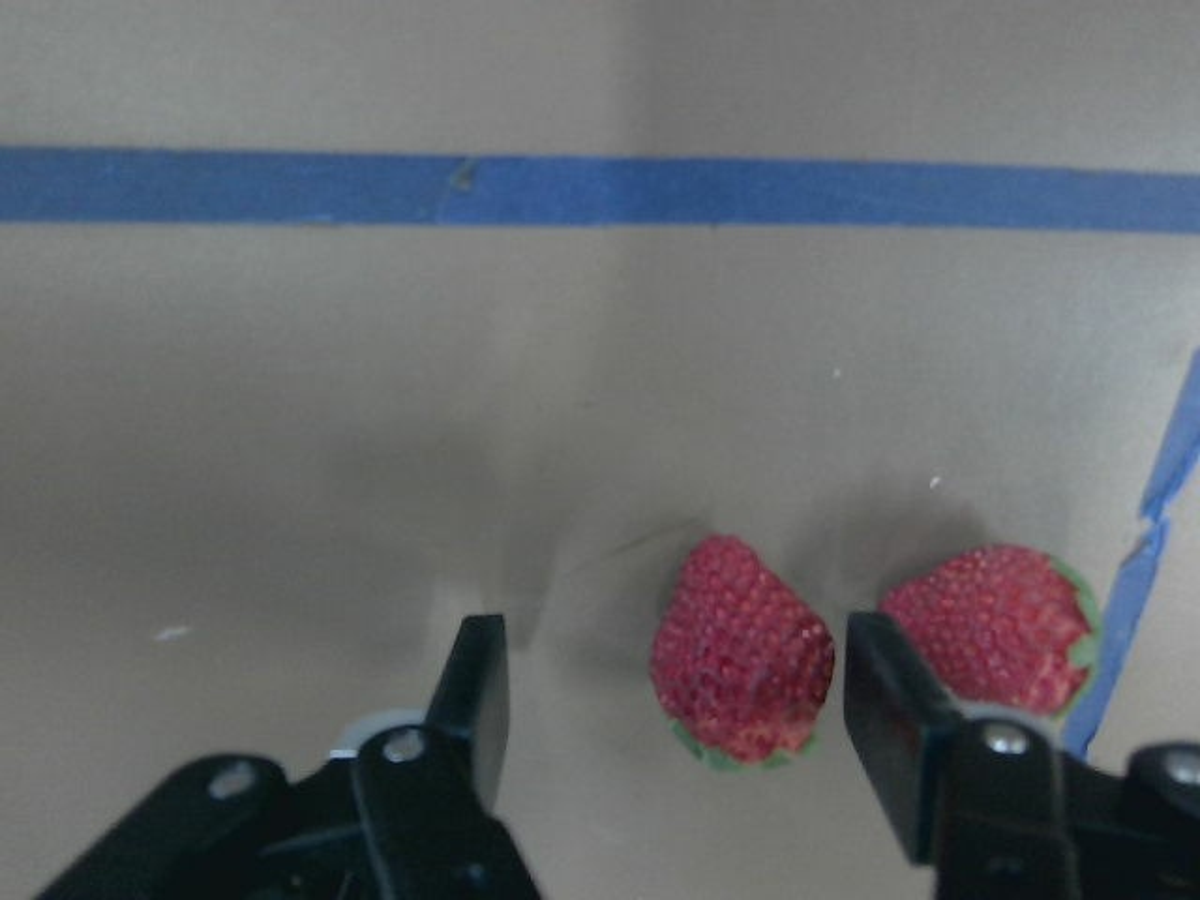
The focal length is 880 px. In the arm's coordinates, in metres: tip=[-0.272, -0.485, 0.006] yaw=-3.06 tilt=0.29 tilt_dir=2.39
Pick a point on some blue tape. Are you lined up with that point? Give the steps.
Blue tape: at (47, 182)
Going straight down, the gripper lands at: (677, 660)
Offset right in the picture ≈ -0.085 m
Offset up in the picture ≈ 0.087 m
Picture right, in the arm's axes = (cos(yaw), sin(yaw)) = (cos(-3.06), sin(-3.06)) = (-0.997, -0.082)
Picture up, in the arm's axes = (-sin(yaw), cos(yaw)) = (0.082, -0.997)
Move = offset right × picture right + offset up × picture up = -0.085 × (-0.997, -0.082) + 0.087 × (0.082, -0.997) = (0.092, -0.080) m
New position = tip + move = (-0.272, -0.485) + (0.092, -0.080) = (-0.180, -0.565) m
Distance to move = √(0.092² + (-0.080)²) = 0.122 m
Lined up (within 0.02 m)? 0.122 ≥ 0.02, so no
